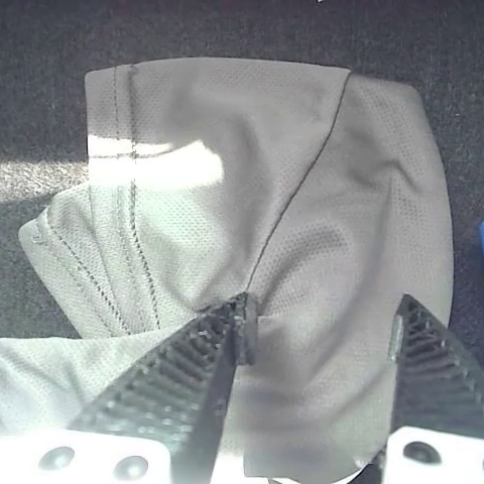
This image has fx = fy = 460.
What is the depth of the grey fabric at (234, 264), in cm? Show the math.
Physical size ~ 16.1 cm
Opposite edges: (21, 229), (450, 300)
Size in pixels = sqrt((450 - 21)**2 + (300 - 229)**2) = 435 px
Distance from the camera = focal length * physical size / size in pixels = 460 * 16.1 / 435 = 17.0 cm
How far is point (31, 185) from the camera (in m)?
0.204
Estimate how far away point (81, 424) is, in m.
0.084
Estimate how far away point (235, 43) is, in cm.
18.9
